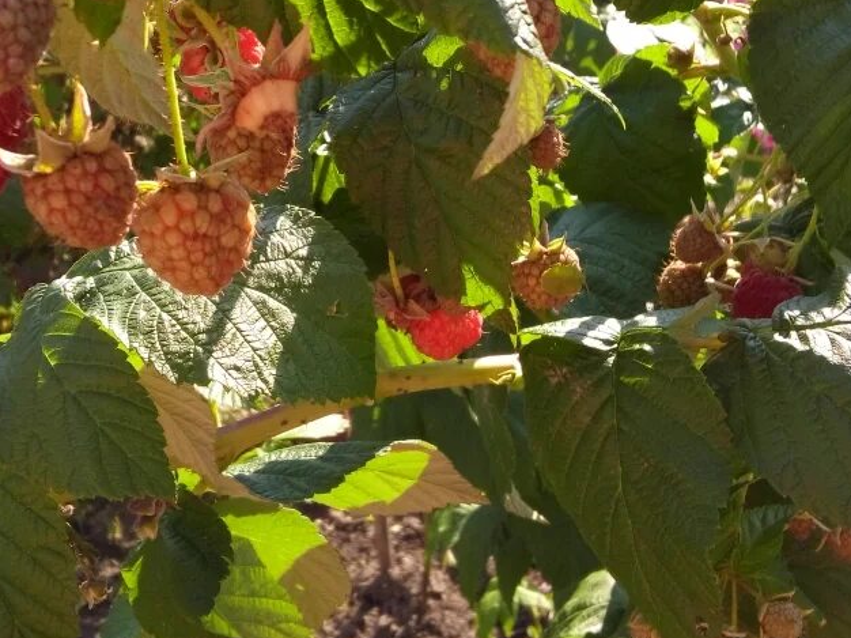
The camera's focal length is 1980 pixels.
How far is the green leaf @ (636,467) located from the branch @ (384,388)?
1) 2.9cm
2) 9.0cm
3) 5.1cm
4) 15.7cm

3

